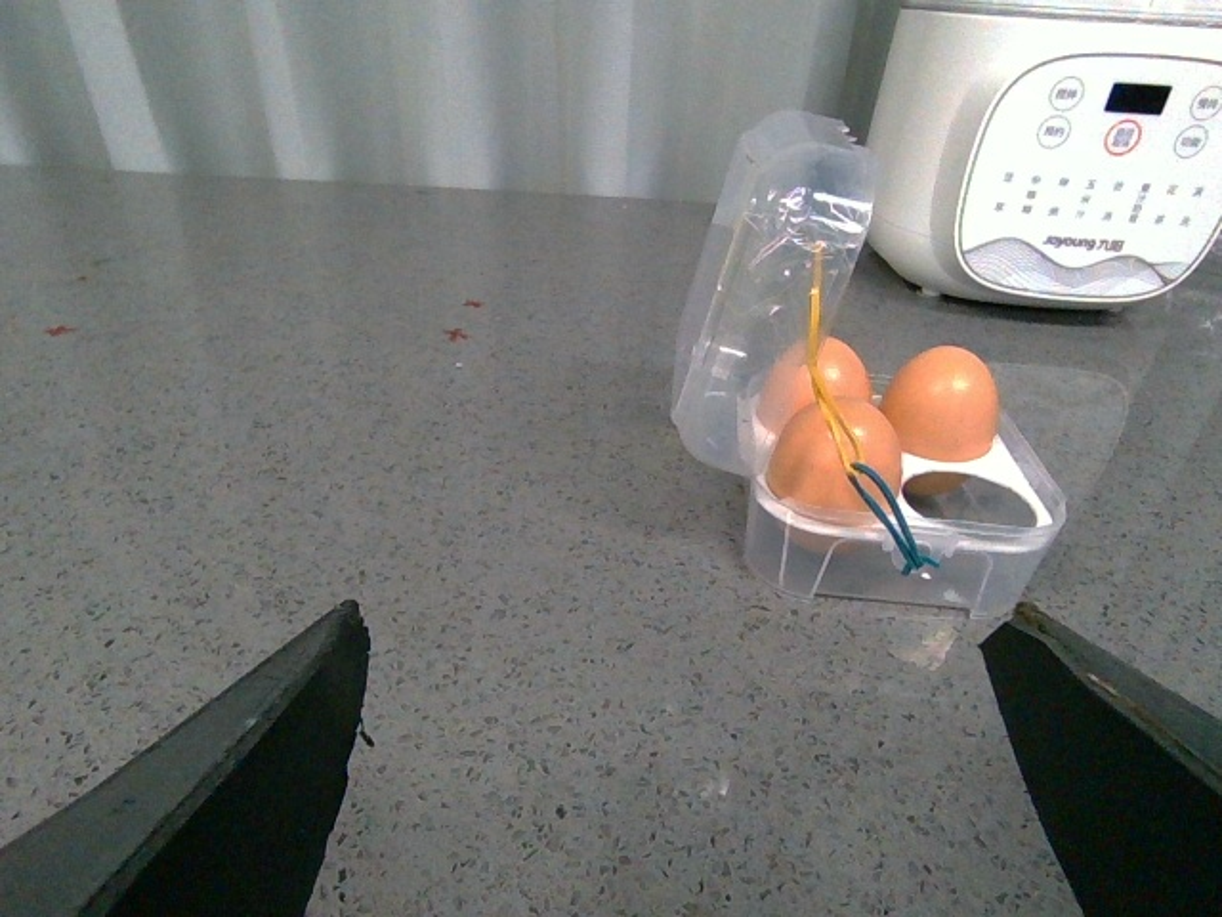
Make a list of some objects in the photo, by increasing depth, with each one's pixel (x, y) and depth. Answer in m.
1. clear plastic egg carton: [795, 188]; 0.190 m
2. brown egg: [804, 469]; 0.234 m
3. brown egg: [942, 404]; 0.266 m
4. white kitchen appliance: [1030, 153]; 0.422 m

